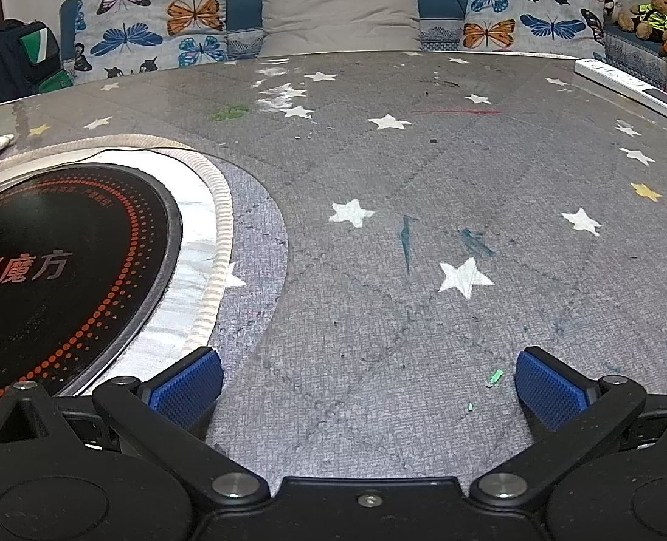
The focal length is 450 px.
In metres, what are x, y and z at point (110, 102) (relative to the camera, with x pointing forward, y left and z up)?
(0.372, 0.214, 0.154)

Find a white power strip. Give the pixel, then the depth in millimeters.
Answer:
[634, 90], 368 millimeters

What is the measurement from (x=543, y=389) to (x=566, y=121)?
0.289m

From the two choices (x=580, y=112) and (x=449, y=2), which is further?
(x=449, y=2)

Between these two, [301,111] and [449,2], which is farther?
[449,2]

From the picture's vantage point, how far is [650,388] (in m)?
0.131

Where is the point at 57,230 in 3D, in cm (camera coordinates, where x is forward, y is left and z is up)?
(21.9, 15.4, 2.0)

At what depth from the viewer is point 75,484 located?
0.176 ft

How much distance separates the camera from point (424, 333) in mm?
161

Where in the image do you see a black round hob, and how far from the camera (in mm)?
(17, 276), 190 mm

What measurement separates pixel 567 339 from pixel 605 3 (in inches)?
75.33

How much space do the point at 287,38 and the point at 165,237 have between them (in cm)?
147.1

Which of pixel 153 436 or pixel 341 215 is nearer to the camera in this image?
pixel 153 436

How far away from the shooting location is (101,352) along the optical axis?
0.157 meters

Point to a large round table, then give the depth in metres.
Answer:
(430,178), 0.244 metres

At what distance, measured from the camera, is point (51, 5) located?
1.441m

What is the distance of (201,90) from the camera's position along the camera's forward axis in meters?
0.373

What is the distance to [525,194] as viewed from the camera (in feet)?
0.761

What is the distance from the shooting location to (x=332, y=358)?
15.4 centimetres

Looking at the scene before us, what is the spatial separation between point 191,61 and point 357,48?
0.582m
